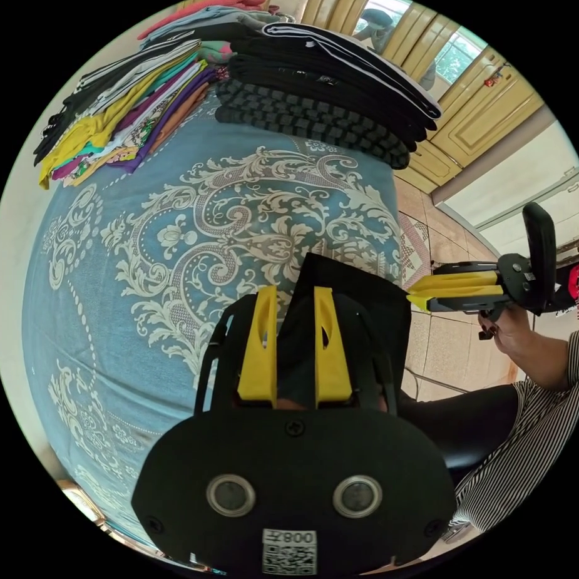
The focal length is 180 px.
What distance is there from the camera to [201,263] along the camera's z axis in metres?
0.265

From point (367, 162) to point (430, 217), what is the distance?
161.3 centimetres

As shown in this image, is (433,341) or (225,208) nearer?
(225,208)

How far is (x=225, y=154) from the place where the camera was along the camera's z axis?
30.2 cm

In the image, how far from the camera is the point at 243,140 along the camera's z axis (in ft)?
1.030

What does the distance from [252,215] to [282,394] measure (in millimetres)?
298

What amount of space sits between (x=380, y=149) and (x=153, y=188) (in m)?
0.522

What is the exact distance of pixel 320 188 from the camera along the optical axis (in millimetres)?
311

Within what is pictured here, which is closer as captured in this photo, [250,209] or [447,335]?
[250,209]

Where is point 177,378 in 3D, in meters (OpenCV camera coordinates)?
(-0.185, 0.143, 0.232)

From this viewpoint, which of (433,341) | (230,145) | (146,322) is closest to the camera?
(146,322)

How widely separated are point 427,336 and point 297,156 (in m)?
1.519

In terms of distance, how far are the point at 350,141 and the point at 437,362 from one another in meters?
1.720

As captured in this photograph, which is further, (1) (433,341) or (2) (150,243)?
(1) (433,341)

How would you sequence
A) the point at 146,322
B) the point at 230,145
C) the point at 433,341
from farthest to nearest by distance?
the point at 433,341 → the point at 230,145 → the point at 146,322

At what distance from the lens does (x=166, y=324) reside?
0.244 metres

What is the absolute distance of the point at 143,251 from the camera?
0.254 m

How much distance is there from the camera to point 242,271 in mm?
272

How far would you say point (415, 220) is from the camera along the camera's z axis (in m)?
1.268

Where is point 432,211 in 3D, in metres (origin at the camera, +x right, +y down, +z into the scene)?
(1.472, -0.819, 1.355)

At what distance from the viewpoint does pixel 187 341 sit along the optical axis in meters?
0.245

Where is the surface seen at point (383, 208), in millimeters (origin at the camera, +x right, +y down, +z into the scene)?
(197, -174, 320)

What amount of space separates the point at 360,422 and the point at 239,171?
1.303 feet
